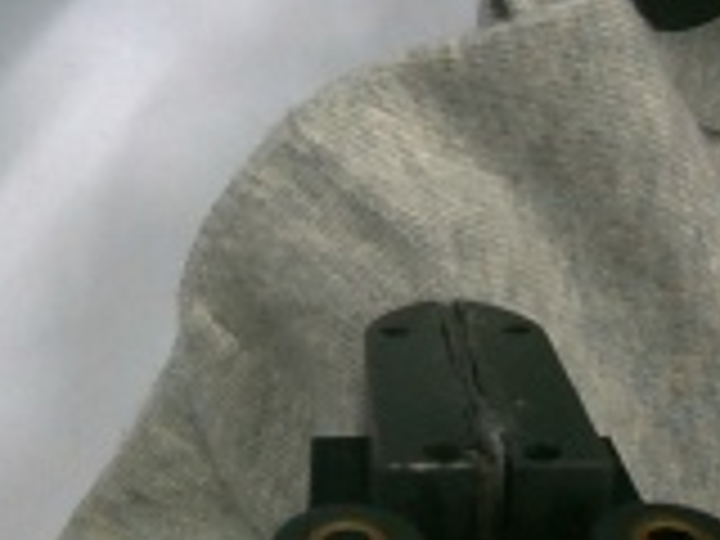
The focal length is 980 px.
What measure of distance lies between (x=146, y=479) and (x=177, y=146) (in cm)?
5.3

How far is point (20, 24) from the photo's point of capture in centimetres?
15.2

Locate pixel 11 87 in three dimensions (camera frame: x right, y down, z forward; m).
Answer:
(-0.052, -0.027, 0.147)

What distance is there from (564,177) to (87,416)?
0.242 feet

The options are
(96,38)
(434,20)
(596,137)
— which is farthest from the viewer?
(434,20)

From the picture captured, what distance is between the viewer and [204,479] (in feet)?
0.38

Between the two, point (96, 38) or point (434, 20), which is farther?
point (434, 20)

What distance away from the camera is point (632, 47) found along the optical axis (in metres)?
0.13

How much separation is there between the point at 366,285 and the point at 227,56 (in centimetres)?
6.0

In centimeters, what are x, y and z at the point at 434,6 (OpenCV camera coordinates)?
(1.4, -4.8, 18.1)

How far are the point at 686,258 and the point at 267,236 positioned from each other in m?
0.06

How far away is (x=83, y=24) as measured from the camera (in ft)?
0.51

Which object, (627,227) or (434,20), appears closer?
(627,227)

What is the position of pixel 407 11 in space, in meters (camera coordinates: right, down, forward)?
(0.009, -0.046, 0.178)

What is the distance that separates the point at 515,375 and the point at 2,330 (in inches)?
3.00

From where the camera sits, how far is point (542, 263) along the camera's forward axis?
135mm

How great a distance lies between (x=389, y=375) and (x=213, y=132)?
7.6cm

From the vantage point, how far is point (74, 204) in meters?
0.14

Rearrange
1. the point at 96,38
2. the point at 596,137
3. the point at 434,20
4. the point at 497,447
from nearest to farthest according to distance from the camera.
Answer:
the point at 497,447, the point at 596,137, the point at 96,38, the point at 434,20

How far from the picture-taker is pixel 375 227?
0.13 metres

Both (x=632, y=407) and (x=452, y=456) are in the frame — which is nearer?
(x=452, y=456)

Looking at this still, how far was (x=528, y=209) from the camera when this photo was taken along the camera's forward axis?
0.457ft

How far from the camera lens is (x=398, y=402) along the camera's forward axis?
0.09m
